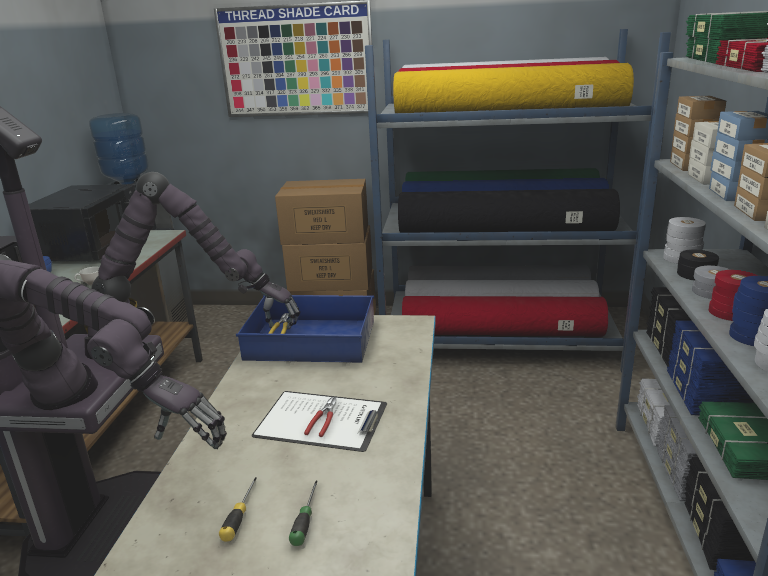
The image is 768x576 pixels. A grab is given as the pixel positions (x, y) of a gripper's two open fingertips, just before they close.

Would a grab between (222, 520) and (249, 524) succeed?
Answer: Yes

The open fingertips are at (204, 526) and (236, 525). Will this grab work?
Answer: No

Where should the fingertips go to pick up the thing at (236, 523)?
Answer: [[216, 529], [248, 530]]

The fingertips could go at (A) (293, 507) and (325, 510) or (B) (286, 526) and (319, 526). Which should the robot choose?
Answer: B

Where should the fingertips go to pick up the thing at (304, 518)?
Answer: [[284, 529], [319, 532]]

